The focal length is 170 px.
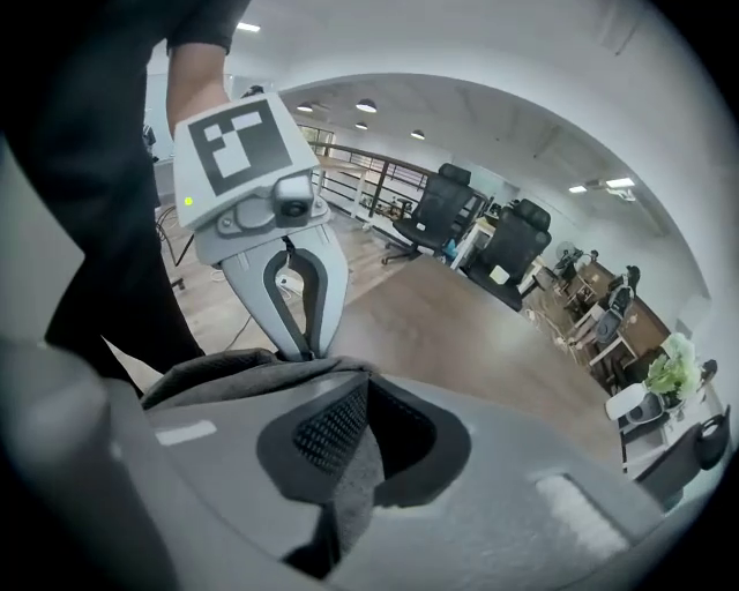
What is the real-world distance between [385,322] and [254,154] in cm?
22.2

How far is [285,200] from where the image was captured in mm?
92

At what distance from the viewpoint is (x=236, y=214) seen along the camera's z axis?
92mm

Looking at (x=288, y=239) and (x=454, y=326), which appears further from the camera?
(x=454, y=326)

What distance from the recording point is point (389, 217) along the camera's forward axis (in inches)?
106.47

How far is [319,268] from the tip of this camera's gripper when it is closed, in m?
0.081

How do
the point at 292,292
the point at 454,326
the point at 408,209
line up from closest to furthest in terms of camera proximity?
the point at 454,326 → the point at 292,292 → the point at 408,209

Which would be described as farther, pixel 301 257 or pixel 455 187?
pixel 455 187

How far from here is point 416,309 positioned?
0.271 metres

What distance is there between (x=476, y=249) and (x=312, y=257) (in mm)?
1734

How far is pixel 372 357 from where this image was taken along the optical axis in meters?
0.193

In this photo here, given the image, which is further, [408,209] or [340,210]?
[340,210]

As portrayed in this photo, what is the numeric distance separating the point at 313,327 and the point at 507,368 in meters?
0.295

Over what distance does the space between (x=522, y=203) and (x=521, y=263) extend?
0.525 metres

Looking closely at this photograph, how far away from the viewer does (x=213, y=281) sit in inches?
44.38

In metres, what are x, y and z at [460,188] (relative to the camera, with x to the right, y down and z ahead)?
(0.888, -1.004, 1.459)

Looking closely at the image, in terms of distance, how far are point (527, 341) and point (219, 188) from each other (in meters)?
0.495

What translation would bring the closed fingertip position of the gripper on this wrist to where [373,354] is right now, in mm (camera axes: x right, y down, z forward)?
(12, 22, 89)

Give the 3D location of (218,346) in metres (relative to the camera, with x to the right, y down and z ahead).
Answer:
(-0.909, 0.338, 0.835)

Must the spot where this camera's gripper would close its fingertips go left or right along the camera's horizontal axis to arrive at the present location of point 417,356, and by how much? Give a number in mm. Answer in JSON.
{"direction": "right", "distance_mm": 67}

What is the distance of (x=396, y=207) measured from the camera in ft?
8.746

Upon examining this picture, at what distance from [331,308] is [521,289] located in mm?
1738

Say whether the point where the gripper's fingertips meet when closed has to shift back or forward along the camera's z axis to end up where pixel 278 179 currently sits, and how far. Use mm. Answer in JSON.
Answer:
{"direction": "back", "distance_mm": 18}

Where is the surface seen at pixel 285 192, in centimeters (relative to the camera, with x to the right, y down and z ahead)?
(-4.9, -5.8, 9.0)

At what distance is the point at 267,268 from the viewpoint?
11.3cm

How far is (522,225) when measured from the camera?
3.763 ft

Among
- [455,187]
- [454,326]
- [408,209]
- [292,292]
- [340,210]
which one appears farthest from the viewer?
[340,210]
